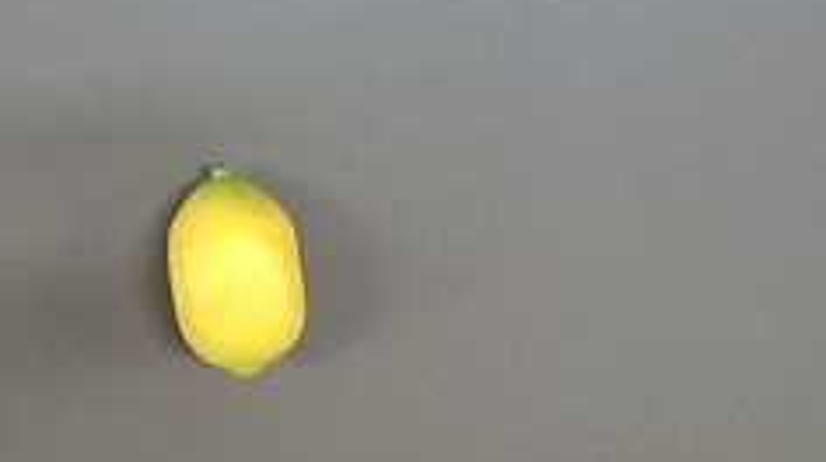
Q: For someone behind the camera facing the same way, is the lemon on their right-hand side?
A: no
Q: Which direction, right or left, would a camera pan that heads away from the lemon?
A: right
